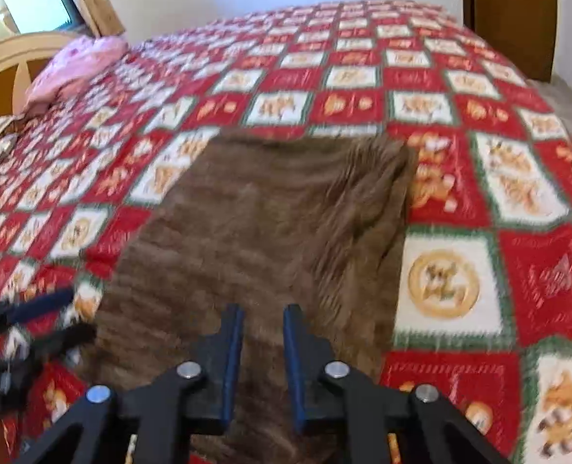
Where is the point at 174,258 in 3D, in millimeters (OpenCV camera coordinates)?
(-79, 19, 201)

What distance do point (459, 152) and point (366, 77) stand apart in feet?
0.63

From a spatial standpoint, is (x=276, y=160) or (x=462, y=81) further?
(x=462, y=81)

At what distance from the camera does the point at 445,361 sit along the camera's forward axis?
0.13m

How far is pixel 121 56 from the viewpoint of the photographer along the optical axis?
901 mm

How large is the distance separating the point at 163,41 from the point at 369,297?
1167mm

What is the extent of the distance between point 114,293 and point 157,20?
82.92 inches

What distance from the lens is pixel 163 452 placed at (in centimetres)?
4.7

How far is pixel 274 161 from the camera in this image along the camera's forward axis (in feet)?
0.82

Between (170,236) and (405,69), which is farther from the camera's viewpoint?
(405,69)

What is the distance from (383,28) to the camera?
51.3 centimetres

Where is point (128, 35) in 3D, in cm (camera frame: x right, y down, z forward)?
(-107.0, -140.3, 152.4)

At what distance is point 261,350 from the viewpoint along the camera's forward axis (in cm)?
15.2

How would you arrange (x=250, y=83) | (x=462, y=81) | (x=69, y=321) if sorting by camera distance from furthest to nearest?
(x=250, y=83) → (x=462, y=81) → (x=69, y=321)

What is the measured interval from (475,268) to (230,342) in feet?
0.52

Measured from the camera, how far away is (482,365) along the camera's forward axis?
12.6 cm

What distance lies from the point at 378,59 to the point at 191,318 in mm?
448

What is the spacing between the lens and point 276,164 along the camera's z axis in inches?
9.76

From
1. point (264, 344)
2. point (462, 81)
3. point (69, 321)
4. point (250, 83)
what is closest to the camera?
point (264, 344)

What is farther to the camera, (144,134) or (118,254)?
(144,134)

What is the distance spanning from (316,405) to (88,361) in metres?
0.18

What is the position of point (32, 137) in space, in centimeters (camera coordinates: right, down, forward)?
(-72.8, -28.3, 58.9)

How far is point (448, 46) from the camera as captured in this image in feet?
1.36
